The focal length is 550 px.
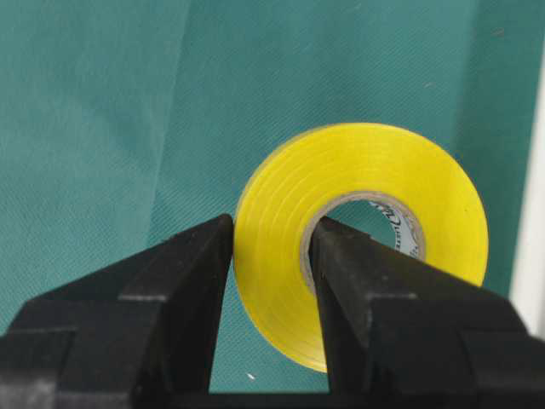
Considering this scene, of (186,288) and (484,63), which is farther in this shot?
(484,63)

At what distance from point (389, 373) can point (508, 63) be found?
193mm

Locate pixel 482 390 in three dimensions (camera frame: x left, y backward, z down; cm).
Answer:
(-3.0, -7.7, 2.5)

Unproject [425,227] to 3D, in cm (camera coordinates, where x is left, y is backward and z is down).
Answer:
(-4.1, -14.7, 0.4)

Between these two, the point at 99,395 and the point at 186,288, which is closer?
the point at 99,395

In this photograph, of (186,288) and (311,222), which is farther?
(311,222)

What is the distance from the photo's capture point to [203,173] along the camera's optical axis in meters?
0.219

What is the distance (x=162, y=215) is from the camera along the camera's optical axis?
217 mm

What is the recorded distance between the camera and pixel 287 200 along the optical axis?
142 mm

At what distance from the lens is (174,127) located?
0.218 m

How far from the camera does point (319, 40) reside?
22.4cm

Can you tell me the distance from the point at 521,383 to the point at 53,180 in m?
0.184

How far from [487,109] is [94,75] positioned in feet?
0.525

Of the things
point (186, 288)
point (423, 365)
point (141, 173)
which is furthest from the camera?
point (141, 173)

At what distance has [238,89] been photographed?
221mm

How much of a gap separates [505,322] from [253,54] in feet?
0.548

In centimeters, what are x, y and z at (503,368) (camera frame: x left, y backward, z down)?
(-3.3, -7.7, 2.2)

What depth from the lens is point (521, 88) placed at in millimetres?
232

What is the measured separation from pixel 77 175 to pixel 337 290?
13.7 centimetres

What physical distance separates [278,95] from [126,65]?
2.39 inches

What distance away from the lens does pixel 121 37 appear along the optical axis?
217 millimetres

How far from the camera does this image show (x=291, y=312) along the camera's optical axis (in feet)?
0.482

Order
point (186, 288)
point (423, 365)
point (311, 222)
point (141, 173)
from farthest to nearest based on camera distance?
point (141, 173)
point (311, 222)
point (186, 288)
point (423, 365)
